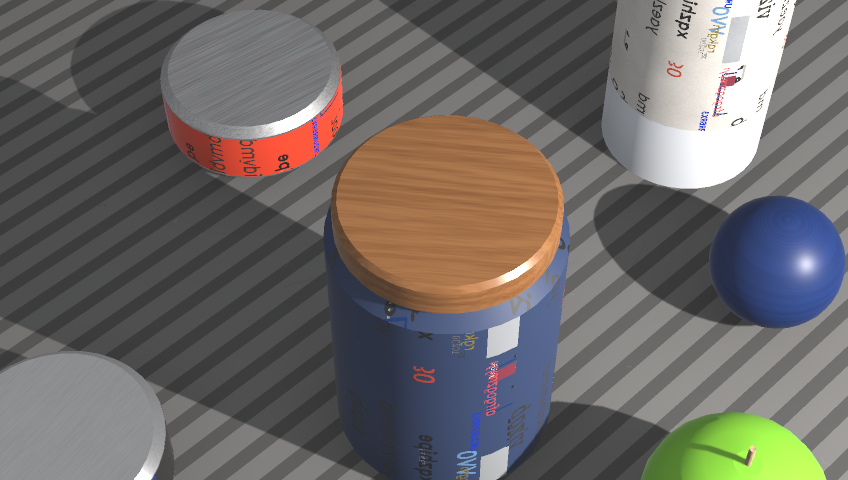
What is the direct line distance between the ball at (x=777, y=262) and the jar at (x=445, y=297)? No need to be exact. Write numbers in words.

eighteen centimetres

How far does the can at (x=252, y=93) lie from the point of view of this shot? No need to be exact. Write numbers in words.

sixty-nine centimetres

Let me know the depth of the ball at (x=777, y=262). No need to be exact. Write numbers in words.

sixty-one centimetres

Give me the direct distance from point (x=841, y=464) to the can at (x=252, y=93). No need to be exact. Write numbers in words.

thirty-one centimetres

Estimate the camera's range to the jar at (x=445, y=297). No need to be exact. Write numbers in words.

fifty centimetres

